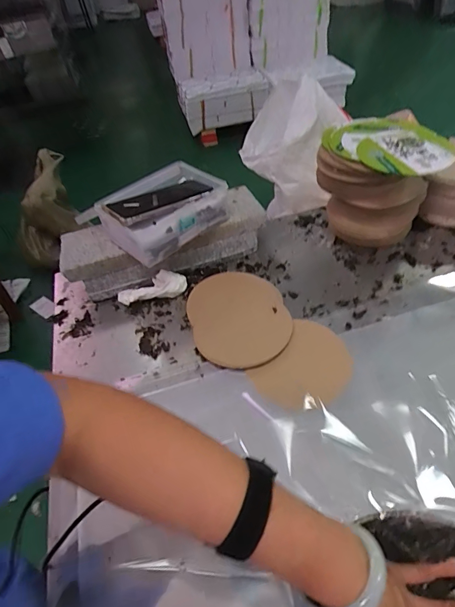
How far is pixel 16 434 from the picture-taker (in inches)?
9.53

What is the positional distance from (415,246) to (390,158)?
17.7cm

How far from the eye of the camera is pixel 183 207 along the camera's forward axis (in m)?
0.61

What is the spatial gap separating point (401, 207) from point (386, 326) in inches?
8.49

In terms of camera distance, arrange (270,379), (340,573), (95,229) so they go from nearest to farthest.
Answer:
(340,573) → (270,379) → (95,229)

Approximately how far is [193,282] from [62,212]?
1.07 meters

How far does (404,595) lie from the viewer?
32.5 centimetres

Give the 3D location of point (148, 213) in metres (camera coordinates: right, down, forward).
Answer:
(-0.116, -0.132, 0.588)

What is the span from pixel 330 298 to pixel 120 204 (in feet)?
1.19

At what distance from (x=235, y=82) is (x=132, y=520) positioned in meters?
2.49

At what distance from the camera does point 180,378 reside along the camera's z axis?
552mm

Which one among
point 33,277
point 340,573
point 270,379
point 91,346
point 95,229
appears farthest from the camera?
point 33,277

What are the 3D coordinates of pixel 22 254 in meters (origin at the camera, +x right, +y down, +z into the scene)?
(-0.850, -0.202, 1.664)

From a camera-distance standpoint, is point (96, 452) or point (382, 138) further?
point (382, 138)

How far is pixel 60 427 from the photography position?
0.892ft

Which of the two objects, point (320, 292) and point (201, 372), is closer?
point (201, 372)

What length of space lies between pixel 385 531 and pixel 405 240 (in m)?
0.52

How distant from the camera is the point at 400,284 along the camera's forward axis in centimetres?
63.9

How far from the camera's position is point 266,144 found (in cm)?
148.6

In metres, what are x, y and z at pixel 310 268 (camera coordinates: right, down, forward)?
(0.142, -0.060, 0.688)

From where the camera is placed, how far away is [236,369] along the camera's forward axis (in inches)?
21.70

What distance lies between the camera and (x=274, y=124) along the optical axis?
4.689 feet

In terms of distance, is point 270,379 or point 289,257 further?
point 289,257
